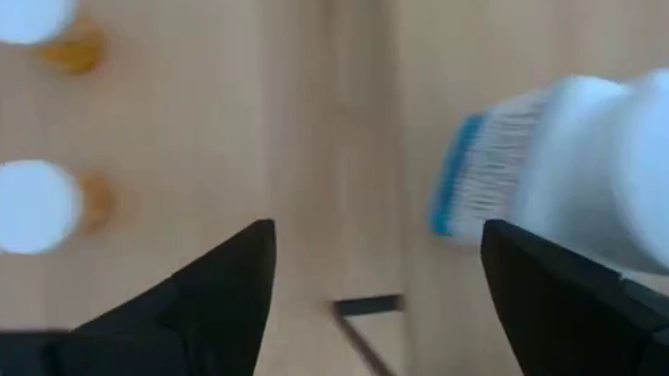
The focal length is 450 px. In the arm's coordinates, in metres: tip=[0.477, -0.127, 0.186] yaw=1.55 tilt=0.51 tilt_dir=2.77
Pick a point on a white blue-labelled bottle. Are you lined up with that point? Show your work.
White blue-labelled bottle: at (618, 174)
Where the gripper would land: (291, 236)
Offset right in the picture ≈ 0.042 m
Offset up in the picture ≈ 0.017 m
Picture right, in the arm's axes = (cos(yaw), sin(yaw)) = (cos(1.55), sin(1.55)) = (0.021, 1.000)
Picture up, in the arm's axes = (-sin(yaw), cos(yaw)) = (-1.000, 0.021)
Move = offset right * picture right + offset up * picture up = 0.042 * (0.021, 1.000) + 0.017 * (-1.000, 0.021) = (-0.016, 0.042) m
Goal = tip + move = (0.477, -0.127) + (-0.016, 0.042) = (0.461, -0.085) m
Length of the move = sqrt((-0.016)^2 + 0.042^2) = 0.045 m
Lined up (within 0.02 m)? 0.045 >= 0.02, so no
